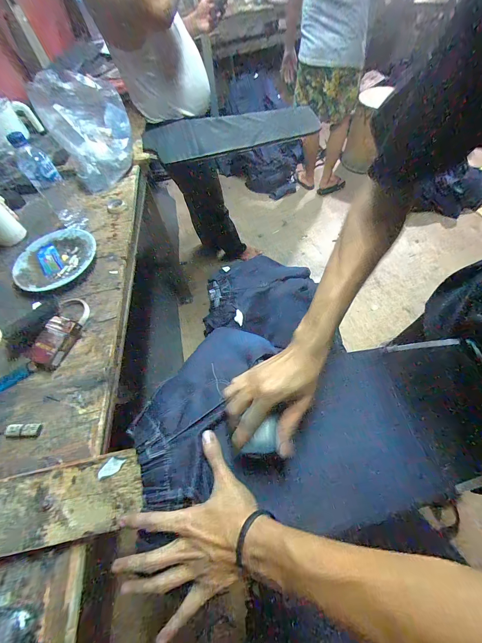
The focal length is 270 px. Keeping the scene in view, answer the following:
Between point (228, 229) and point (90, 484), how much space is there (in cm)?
159.1

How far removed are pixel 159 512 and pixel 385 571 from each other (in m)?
0.242

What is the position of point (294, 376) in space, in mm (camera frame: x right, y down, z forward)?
(65, 67, 323)

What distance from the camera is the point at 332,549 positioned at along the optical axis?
23.4cm

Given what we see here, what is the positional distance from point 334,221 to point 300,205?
0.398 metres

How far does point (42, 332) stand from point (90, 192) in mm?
495

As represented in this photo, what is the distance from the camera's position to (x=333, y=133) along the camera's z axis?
1.952 metres

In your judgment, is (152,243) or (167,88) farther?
(167,88)

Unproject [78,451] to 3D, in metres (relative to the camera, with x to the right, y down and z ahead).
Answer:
(-0.254, 0.203, 0.416)

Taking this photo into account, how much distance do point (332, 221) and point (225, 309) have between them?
1434 millimetres

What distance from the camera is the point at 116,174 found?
32.16 inches

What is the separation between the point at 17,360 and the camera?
0.495 metres

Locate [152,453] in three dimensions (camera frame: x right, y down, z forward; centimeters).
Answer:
(-12.1, 18.1, 36.2)

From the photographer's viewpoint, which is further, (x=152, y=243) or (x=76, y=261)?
(x=152, y=243)

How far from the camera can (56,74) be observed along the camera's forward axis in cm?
64.2

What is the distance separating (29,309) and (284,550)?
64.5 cm

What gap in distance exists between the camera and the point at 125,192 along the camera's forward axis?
79.4 cm

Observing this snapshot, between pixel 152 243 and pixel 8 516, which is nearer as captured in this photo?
pixel 8 516

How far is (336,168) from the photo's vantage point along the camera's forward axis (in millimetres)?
2034

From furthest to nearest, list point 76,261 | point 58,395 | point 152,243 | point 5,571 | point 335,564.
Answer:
point 152,243, point 76,261, point 58,395, point 5,571, point 335,564

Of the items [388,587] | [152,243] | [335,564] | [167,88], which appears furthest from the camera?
[167,88]

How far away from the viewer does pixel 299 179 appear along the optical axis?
89.60 inches

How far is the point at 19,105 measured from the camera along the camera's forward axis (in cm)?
92.1
